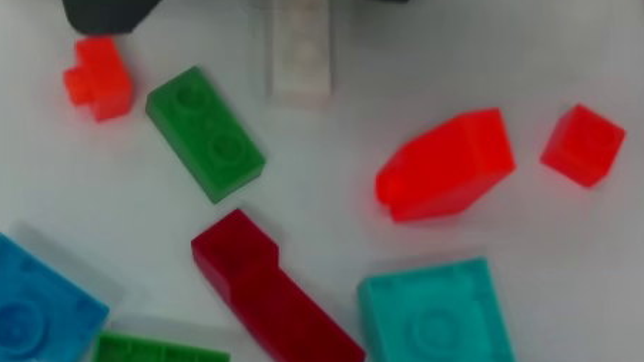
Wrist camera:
Would a computed width ratio of the blue block near (14, 327) over the red block near (582, 150) below one be a mistake?
Answer:
Yes.
If the robot pushed the blue block near (14, 327) sideways toward the red block near (582, 150), would it push to the left or right, as seen by the camera?
Answer:
Right.
Pushing a blind up over this picture from the bottom, which disappears first: the red block near (582, 150) or the white block near (299, 6)?
Answer:
The red block.
Which way would a fan aimed from the white block near (299, 6) at the blue block near (14, 327) push the air, left or right as seen by the camera?
Answer:
Left.
Would the red block near (582, 150) fit inside a box that only just holds the blue block near (14, 327)?
Answer:
Yes.
Say the red block near (582, 150) is blown rightward. Does it drift toward the edge or the middle of the image?
Answer:
The edge.
